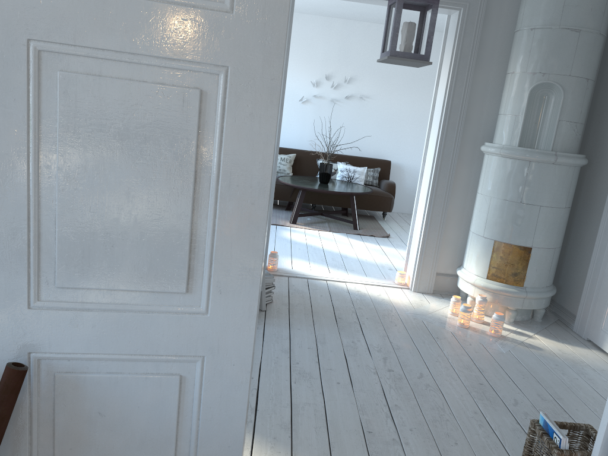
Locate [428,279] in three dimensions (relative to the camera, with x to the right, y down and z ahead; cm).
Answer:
(109, 36, 458)

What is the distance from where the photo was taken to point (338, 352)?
3.25 metres

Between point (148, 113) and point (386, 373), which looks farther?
point (386, 373)

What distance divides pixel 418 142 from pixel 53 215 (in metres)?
7.63

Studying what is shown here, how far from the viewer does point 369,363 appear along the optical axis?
3.15 m

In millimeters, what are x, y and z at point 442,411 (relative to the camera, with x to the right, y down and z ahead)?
(714, 897, 2713)

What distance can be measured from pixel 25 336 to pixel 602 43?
4.08 metres

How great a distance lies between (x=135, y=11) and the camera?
1128 mm

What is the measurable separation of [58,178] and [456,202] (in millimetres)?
3791

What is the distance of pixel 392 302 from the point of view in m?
4.27

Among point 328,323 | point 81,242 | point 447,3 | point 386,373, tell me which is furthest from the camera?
point 447,3

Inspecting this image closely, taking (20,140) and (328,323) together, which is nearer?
(20,140)

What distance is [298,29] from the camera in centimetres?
785

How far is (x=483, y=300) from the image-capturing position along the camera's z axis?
399 centimetres

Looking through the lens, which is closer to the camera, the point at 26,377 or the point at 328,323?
the point at 26,377

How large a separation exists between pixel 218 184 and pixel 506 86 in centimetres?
343

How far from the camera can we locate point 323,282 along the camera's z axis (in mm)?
4563

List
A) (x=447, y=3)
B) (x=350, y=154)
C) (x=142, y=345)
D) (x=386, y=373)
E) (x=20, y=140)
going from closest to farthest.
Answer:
(x=20, y=140)
(x=142, y=345)
(x=386, y=373)
(x=447, y=3)
(x=350, y=154)

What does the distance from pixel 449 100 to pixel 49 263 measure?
367cm

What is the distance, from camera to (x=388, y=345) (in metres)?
3.43

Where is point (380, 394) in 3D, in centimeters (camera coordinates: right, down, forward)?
(41, 84, 281)

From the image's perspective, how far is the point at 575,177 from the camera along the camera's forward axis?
3.91m

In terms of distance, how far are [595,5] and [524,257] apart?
181cm
